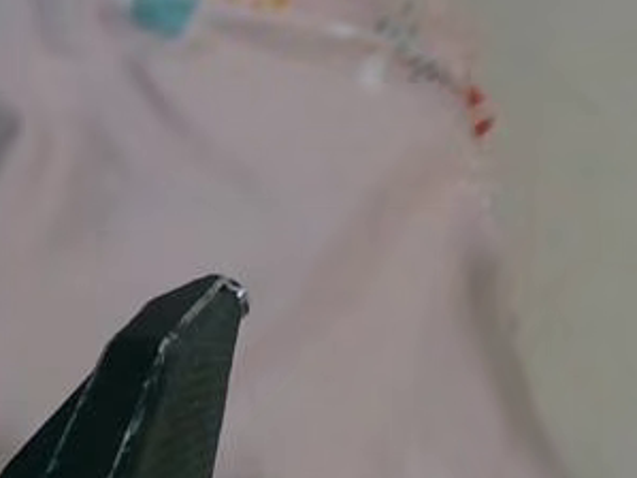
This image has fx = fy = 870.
When the surface at (205, 342) and the surface at (365, 374) are compared by camera distance, the farther is the surface at (365, 374).
When the surface at (152, 361) and the surface at (30, 137) are compared by camera distance, the farther is the surface at (30, 137).
When the surface at (486, 417) and the surface at (75, 444) are compared by camera distance, the farther is the surface at (486, 417).
From the lens, the surface at (203, 316) is about 101 mm away.
